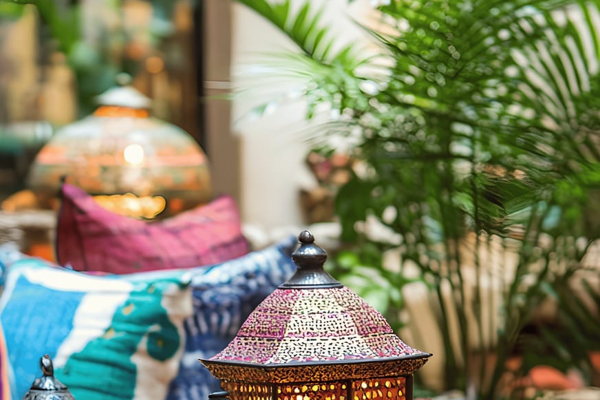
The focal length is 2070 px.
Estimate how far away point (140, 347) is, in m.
3.30
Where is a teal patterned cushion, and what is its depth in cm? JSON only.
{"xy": [97, 337], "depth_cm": 327.5}
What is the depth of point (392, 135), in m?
4.39
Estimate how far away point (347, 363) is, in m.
2.49
